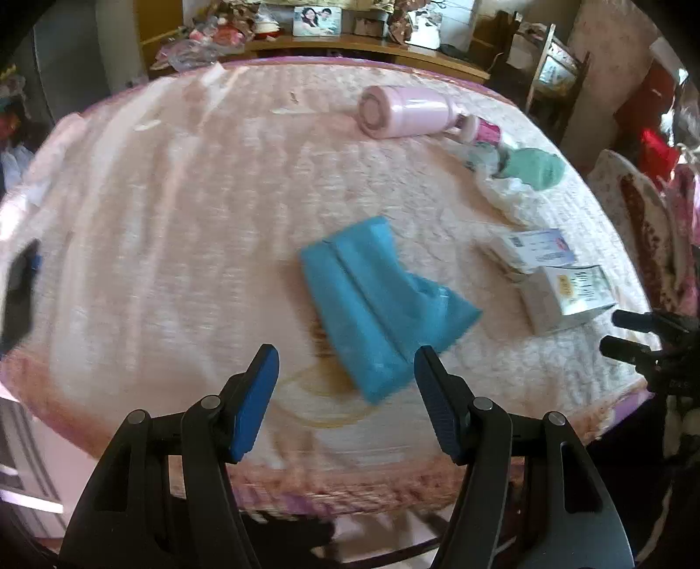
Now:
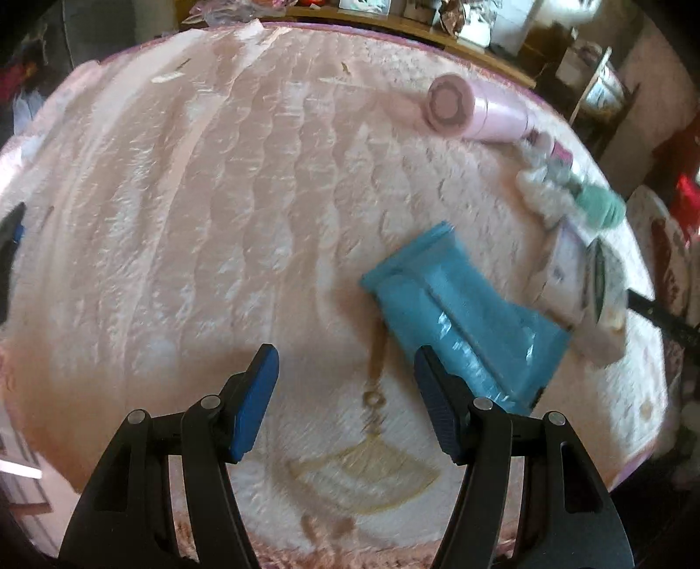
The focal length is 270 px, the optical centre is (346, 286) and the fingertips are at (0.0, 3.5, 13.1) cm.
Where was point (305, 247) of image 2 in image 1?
[264, 235]
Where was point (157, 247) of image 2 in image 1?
[159, 251]
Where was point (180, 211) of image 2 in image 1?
[174, 225]
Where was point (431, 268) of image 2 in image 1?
[343, 238]
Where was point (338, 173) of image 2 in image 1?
[287, 182]
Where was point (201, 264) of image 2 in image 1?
[192, 256]
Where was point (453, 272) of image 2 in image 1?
[359, 241]
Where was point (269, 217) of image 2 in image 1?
[238, 219]
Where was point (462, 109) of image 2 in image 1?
[382, 113]
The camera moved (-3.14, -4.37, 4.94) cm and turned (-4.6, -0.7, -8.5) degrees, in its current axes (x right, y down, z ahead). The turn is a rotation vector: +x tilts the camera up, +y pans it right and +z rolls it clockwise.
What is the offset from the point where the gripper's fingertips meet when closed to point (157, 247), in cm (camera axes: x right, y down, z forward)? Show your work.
In image 1: (159, 251)
Lens distortion: too large to triangulate
Estimated depth ≈ 13.7 cm
Right of the camera ≈ -11.8 cm
Down from the camera ≈ -2.4 cm
Offset = (right, down, depth) − fingertips = (-11.8, -2.4, 13.7) − (0.0, 3.5, 13.1) = (-11.8, -5.9, 0.6) cm
Between the fingers? no
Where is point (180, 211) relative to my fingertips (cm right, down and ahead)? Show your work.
In image 1: (174, 225)
Lens distortion: too large to triangulate
Estimated depth ≈ 15.1 cm
Right of the camera ≈ -11.1 cm
Down from the camera ≈ -5.0 cm
Offset = (right, down, depth) − fingertips = (-11.1, -5.0, 15.1) − (0.0, 3.5, 13.1) = (-11.1, -8.5, 2.0) cm
Between the fingers? no
